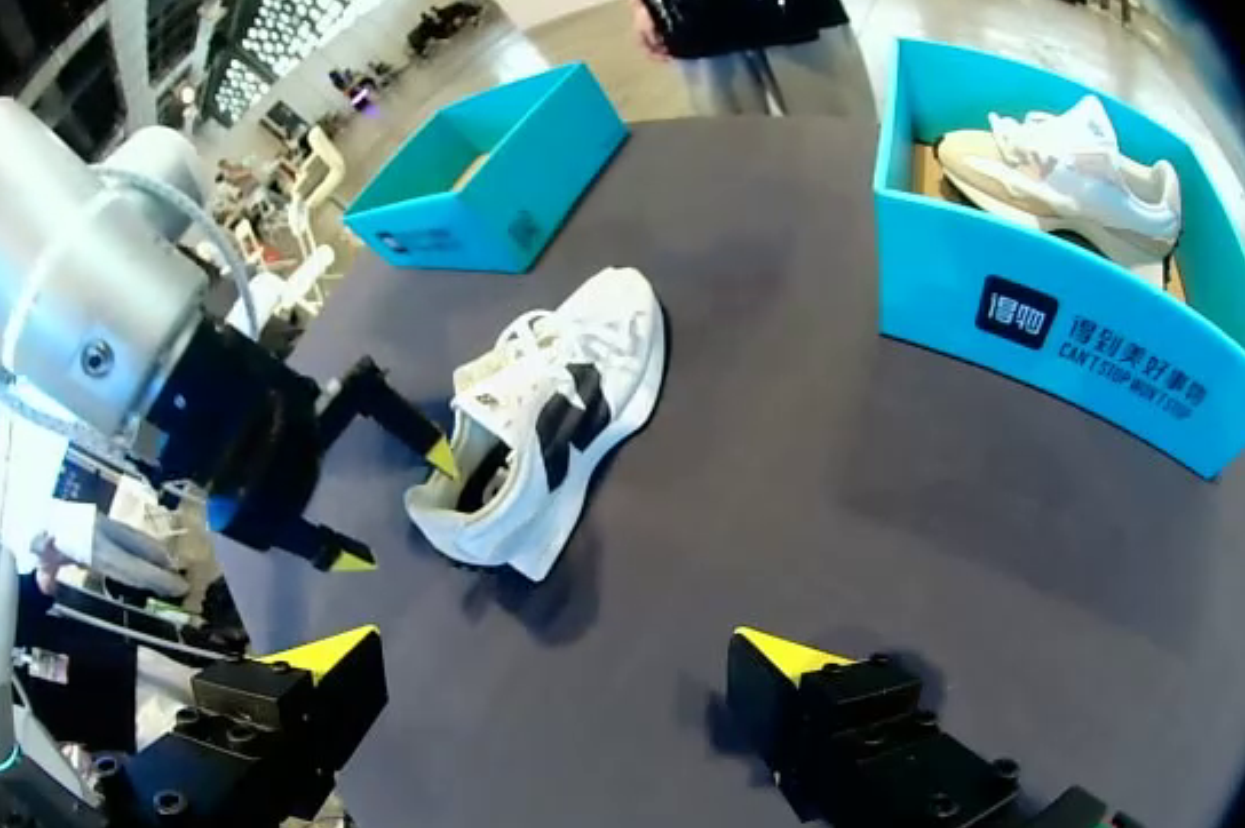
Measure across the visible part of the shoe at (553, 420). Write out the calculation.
Physical size ≈ 12.7 cm
Endpoints: (468, 365), (604, 454)
Size in the image = √((604 - 468)² + (454 - 365)²) = 163 px
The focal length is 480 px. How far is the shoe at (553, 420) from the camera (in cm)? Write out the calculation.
Distance from the camera = focal length × physical size / size in the image = 480 × 12.7 / 163 = 37.4 cm
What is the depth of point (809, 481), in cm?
30.5
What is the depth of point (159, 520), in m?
3.139
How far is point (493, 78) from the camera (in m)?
3.468
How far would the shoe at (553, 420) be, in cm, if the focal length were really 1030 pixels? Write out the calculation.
Distance from the camera = focal length × physical size / size in the image = 1030 × 12.7 / 163 = 80.3 cm
